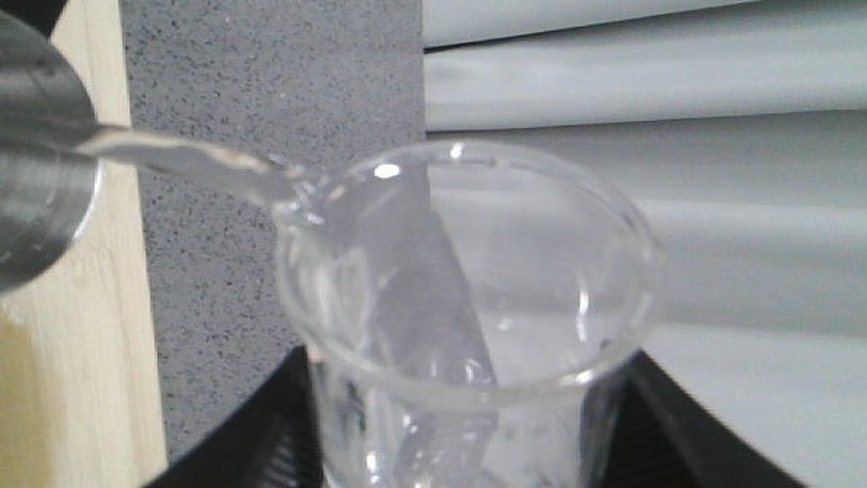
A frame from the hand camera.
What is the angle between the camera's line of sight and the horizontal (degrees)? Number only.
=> 26
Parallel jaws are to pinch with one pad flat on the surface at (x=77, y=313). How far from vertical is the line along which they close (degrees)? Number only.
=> 1
